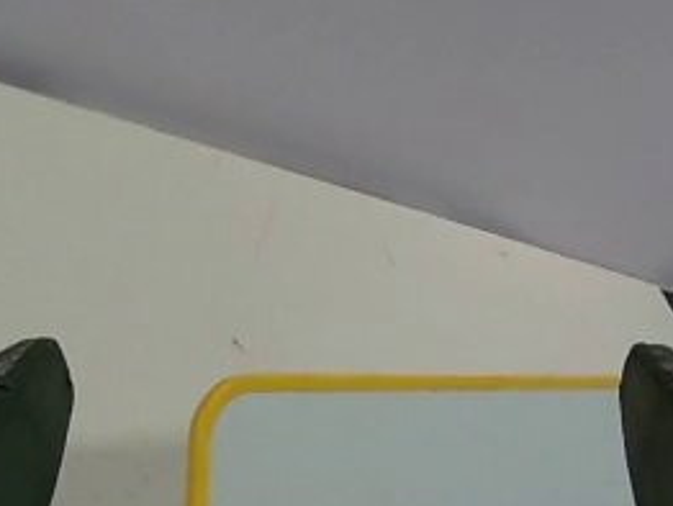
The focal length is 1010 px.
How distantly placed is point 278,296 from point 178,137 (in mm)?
135

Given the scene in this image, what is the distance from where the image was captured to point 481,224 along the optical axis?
81.5 cm

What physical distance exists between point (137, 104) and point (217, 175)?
0.223 feet

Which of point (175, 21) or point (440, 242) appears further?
point (440, 242)

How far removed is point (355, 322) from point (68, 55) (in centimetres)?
24.0

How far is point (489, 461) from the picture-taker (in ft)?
1.289

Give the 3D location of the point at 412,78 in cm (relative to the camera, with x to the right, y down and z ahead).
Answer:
(5.2, -11.9, 68.7)

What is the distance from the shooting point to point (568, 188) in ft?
2.646

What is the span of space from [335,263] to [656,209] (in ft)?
1.093

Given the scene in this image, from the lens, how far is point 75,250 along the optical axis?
1.788ft

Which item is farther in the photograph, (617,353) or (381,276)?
(617,353)

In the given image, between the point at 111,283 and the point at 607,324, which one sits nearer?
the point at 111,283

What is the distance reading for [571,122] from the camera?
0.751 metres

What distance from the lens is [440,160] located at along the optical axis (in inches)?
29.58

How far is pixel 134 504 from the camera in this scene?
17.98 inches

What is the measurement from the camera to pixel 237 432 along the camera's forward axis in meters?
0.325

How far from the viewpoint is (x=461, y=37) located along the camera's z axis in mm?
668

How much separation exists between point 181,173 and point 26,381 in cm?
51.2

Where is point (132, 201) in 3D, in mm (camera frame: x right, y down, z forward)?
(-119, -30, 598)

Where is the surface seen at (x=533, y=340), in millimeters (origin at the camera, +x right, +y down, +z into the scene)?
(145, 64, 739)

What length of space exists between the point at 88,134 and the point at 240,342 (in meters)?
0.164

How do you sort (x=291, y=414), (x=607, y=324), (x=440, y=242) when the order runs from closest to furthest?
(x=291, y=414) < (x=440, y=242) < (x=607, y=324)

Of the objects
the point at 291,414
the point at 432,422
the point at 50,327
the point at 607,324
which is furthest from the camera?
the point at 607,324
